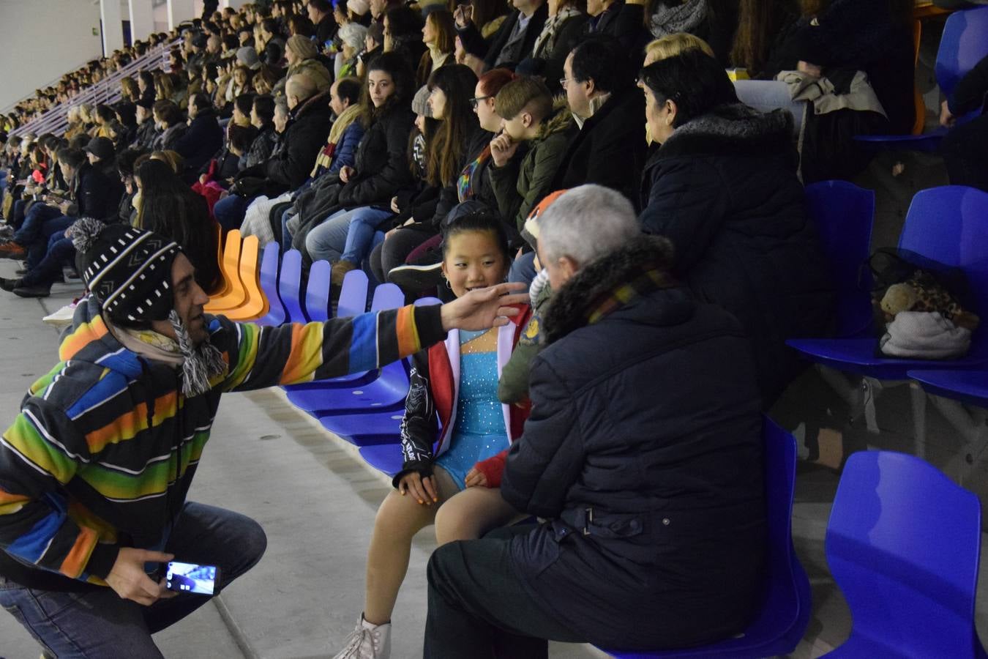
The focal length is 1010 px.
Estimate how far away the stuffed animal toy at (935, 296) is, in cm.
245.3
